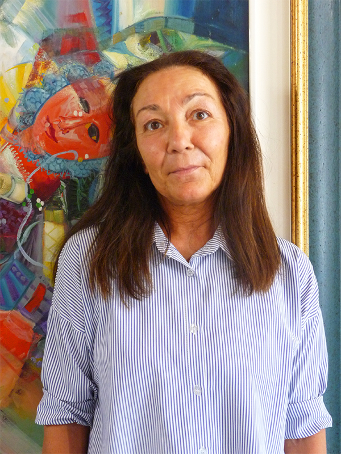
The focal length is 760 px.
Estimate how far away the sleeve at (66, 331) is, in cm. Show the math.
Endpoints: (77, 236), (55, 425)
Physical size ≈ 28.6 cm
Size in the image = √((77 − 55)² + (425 − 236)²) = 190 px
Depth = focal length × physical size / size in the image = 760 × 28.6 / 190 = 114.4 cm
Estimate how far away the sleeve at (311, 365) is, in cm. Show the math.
Endpoints: (309, 317), (309, 436)
Physical size ≈ 17.9 cm
Size in the image = 436 − 317 = 119 px
Depth = focal length × physical size / size in the image = 760 × 17.9 / 119 = 114.3 cm
